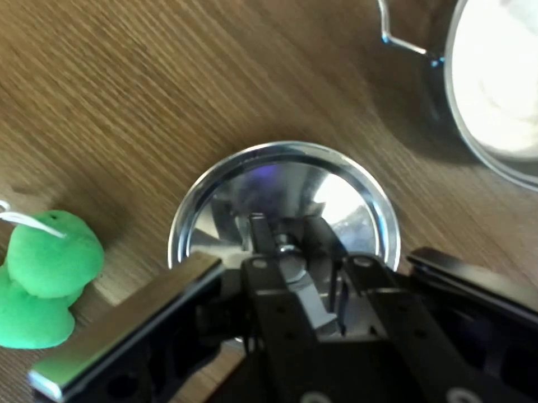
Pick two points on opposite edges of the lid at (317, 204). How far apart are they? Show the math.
Actual size: about 9.1 cm
Edge pixels: (181, 203), (391, 205)
Size in the image = sqrt((391 - 181)^2 + (205 - 203)^2) = 210 px
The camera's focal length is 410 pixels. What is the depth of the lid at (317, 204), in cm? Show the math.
Distance from the camera = focal length * actual size / size in the image = 410 * 9.1 / 210 = 17.8 cm
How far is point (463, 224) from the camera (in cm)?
18.0
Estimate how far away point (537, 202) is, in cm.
17.6
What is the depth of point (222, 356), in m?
0.122
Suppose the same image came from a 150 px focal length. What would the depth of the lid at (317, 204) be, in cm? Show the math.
Distance from the camera = focal length * actual size / size in the image = 150 * 9.1 / 210 = 6.5 cm
